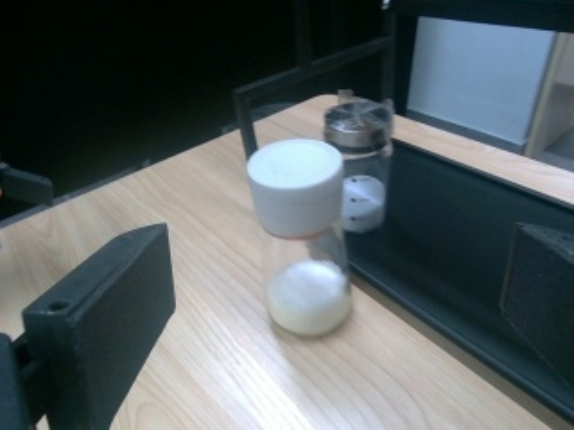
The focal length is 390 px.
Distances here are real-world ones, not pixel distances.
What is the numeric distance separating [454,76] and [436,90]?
0.118 meters

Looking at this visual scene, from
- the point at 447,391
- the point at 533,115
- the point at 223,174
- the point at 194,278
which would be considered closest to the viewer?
the point at 447,391

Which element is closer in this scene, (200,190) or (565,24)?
(565,24)

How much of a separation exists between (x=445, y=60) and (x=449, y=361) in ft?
5.523

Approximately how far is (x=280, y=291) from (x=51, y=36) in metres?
0.458

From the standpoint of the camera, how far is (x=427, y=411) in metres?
0.249

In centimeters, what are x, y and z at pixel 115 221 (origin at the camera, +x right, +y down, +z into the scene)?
(-19.9, 0.7, 46.4)

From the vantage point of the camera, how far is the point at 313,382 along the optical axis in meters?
0.277

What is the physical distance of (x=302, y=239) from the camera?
0.848ft

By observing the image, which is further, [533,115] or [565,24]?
[533,115]

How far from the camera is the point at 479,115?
1.652 m

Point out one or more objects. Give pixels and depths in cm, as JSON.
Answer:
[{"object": "jar", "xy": [302, 237], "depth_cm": 25.7}]

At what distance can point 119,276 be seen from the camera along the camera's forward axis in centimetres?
7.2

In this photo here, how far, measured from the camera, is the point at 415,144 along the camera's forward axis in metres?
0.524

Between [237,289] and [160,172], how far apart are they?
263 mm

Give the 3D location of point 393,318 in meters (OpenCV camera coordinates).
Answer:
(0.086, 0.083, 0.311)

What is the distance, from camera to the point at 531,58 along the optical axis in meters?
1.373

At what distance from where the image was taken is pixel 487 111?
161.6cm
